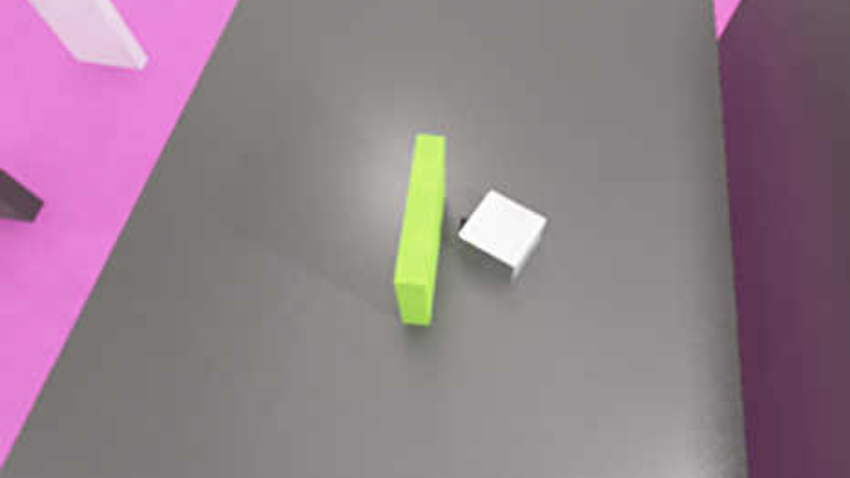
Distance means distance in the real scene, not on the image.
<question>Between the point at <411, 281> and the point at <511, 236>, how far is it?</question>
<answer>About 19.7 centimetres.</answer>
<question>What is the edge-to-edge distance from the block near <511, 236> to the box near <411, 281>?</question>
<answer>About 3.3 centimetres.</answer>
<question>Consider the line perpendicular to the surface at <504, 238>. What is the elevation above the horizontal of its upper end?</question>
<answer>About 85°.</answer>
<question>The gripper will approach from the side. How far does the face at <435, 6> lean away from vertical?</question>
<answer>About 90°.</answer>
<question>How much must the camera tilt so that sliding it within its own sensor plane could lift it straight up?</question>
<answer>About 61°.</answer>
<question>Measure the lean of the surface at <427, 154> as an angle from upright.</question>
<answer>About 90°.</answer>
